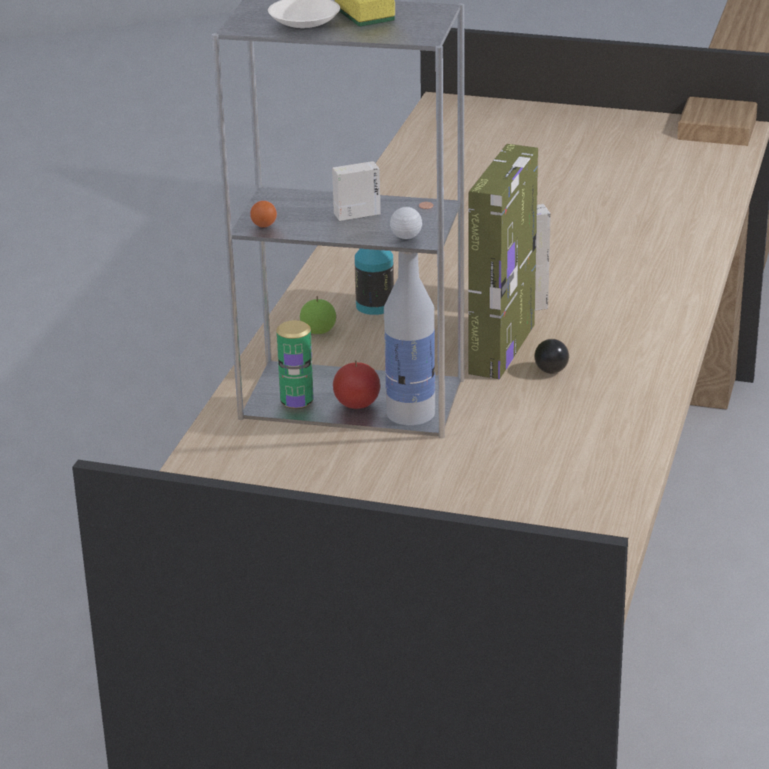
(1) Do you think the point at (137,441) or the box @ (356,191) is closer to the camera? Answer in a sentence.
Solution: The box @ (356,191) is closer.
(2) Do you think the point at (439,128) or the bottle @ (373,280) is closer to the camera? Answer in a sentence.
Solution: The point at (439,128) is closer.
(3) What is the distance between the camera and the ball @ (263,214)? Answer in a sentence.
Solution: I'd say 2.93 m.
